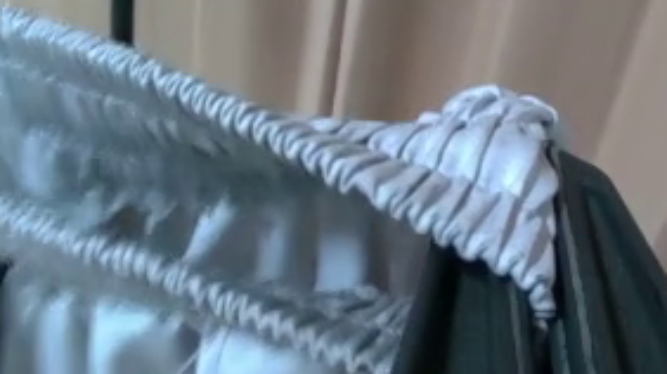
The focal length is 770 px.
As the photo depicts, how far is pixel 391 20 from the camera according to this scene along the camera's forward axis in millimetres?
715

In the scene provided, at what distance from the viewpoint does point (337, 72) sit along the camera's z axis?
848 millimetres

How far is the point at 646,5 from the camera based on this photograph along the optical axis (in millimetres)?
557

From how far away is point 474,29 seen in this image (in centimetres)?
70.9

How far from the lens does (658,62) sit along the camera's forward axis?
595 millimetres

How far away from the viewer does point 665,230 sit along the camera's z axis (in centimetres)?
68.8

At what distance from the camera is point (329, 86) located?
0.862 meters
